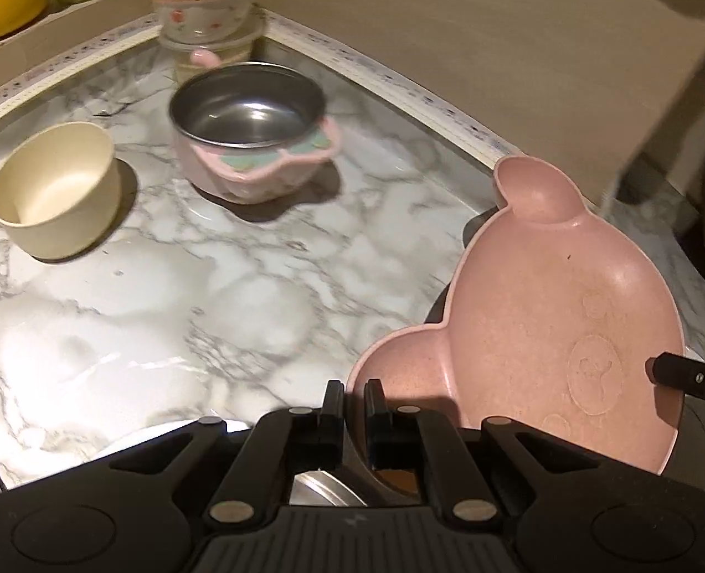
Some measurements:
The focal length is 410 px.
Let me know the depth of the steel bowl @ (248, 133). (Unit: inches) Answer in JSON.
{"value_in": 12.8}
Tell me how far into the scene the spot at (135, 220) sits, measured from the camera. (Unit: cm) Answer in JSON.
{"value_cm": 29.9}
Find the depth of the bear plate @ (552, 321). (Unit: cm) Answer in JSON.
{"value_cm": 21.2}
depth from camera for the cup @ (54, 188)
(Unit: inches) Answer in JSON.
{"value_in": 11.6}
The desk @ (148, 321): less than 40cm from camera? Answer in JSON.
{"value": true}
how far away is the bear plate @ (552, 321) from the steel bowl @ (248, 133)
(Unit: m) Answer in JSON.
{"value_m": 0.273}
